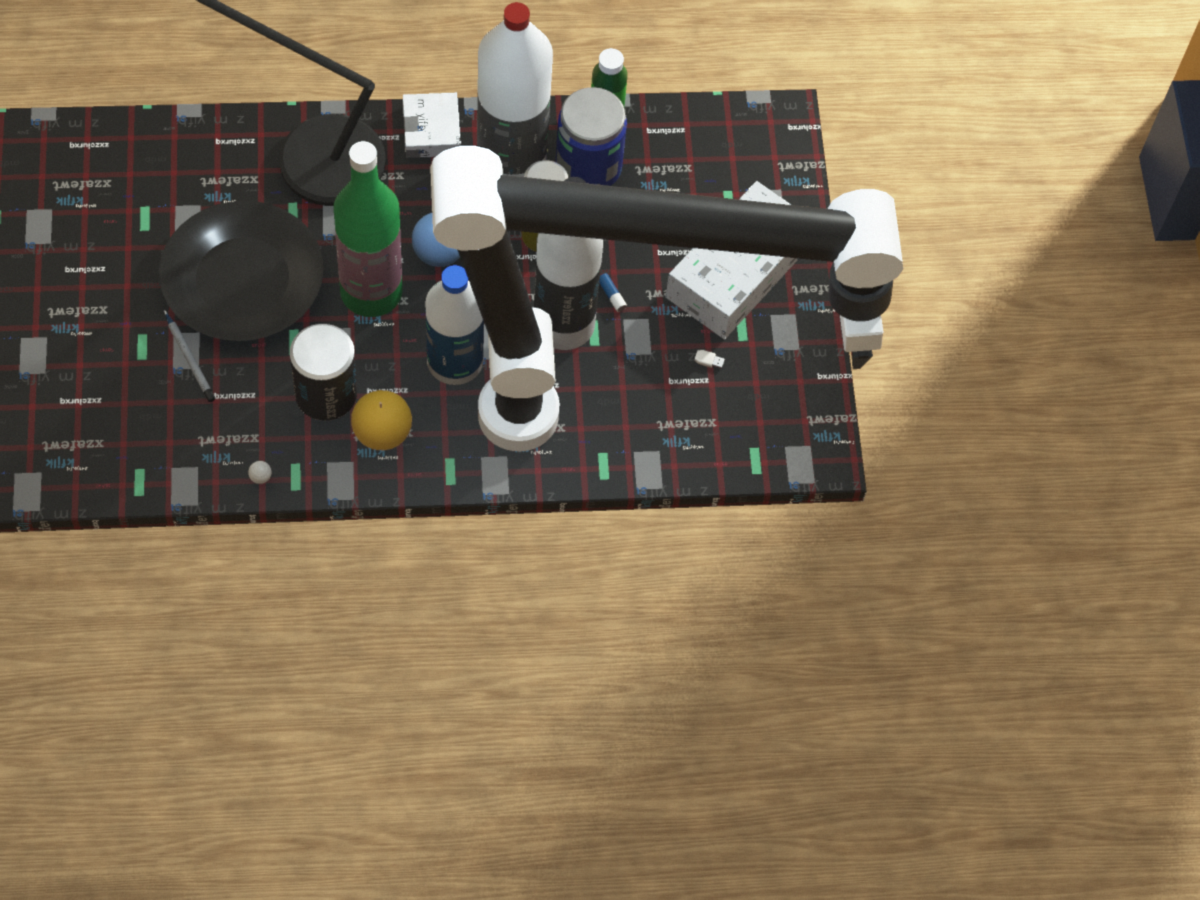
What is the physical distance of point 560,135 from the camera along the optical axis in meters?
3.053

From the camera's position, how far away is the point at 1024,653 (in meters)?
3.802

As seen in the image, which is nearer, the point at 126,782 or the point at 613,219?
the point at 613,219

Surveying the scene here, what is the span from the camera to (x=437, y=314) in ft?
9.410

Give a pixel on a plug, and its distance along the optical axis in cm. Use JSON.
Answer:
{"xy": [708, 359], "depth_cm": 301.7}

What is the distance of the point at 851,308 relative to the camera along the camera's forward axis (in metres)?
2.738

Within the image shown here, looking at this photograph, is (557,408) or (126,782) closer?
(557,408)

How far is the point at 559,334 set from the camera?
9.809 feet

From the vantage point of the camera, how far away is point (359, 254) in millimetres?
2901

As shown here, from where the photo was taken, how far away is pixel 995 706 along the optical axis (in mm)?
3760

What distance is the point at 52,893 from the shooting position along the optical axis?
140.02 inches

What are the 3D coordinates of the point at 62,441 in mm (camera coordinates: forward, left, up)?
(2932, 633, 10)

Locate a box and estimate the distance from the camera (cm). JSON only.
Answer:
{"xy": [430, 124], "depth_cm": 312.8}

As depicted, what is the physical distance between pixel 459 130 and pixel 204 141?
0.321 meters

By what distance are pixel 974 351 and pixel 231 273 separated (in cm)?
145.4

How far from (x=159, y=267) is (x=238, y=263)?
9.6cm

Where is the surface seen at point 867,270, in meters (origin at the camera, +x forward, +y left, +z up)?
(2.657, -0.285, 0.191)

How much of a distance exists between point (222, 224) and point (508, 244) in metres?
0.586

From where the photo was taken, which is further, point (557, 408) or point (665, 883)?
point (665, 883)
